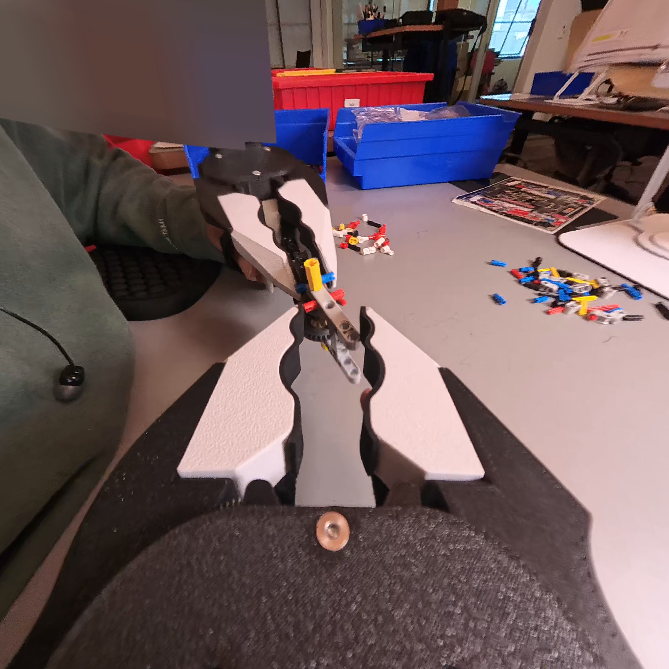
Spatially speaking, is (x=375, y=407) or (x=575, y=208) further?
(x=575, y=208)

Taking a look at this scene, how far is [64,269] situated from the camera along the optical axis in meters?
0.212

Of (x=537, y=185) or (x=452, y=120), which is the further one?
(x=537, y=185)

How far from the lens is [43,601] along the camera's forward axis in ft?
0.433

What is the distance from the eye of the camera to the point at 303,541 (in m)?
0.048

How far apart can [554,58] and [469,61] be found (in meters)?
1.051

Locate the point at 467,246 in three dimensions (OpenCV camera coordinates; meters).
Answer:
(0.173, -0.115, 0.366)

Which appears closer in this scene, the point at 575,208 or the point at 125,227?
the point at 125,227

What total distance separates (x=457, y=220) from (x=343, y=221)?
0.173 metres

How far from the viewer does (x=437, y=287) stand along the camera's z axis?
0.304m

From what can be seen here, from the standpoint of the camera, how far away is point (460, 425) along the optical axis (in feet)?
0.242

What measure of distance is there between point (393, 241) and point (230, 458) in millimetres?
369

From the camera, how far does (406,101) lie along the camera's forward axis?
745mm

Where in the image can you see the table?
[470, 380]

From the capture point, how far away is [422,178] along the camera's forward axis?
531 mm

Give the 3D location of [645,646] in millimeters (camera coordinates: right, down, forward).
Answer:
(131, 131, 118)

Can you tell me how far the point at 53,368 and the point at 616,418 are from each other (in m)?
0.371

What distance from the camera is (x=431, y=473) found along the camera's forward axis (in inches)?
2.48
